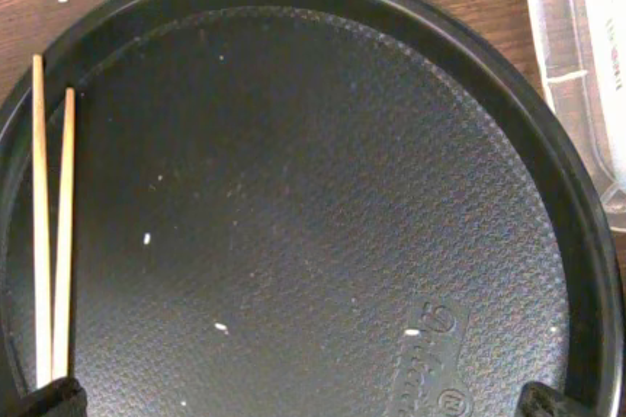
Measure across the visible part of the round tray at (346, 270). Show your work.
Physical span: about 27.7 cm
Edges: (74, 231), (607, 231)
Span in pixels = 607 - 74 = 533 px
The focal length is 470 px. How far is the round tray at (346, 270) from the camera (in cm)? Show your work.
Depth = focal length * physical span / span in pixels = 470 * 27.7 / 533 = 24.4 cm
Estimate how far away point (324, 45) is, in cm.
23.5
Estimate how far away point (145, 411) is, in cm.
28.0
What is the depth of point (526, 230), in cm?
21.4
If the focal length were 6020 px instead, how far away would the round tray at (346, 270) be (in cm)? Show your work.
Depth = focal length * physical span / span in pixels = 6020 * 27.7 / 533 = 312.9 cm
